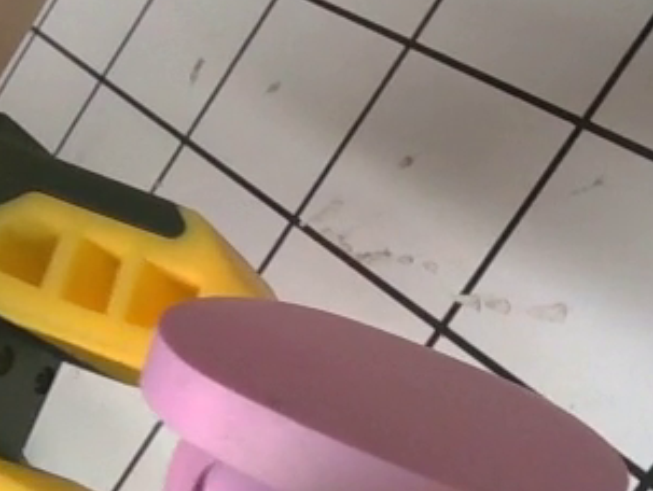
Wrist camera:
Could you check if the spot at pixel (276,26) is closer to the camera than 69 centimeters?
yes
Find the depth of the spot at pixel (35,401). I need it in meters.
The spot at pixel (35,401) sits about 0.185 meters away.
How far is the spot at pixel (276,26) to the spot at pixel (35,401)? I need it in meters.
Estimated: 0.320 meters.
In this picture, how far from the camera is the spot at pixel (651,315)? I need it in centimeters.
The spot at pixel (651,315) sits about 30.8 centimeters away.
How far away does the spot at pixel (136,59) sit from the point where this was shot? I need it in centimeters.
The camera is 52.4 centimeters from the spot at pixel (136,59).
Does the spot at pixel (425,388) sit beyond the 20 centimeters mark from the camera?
no
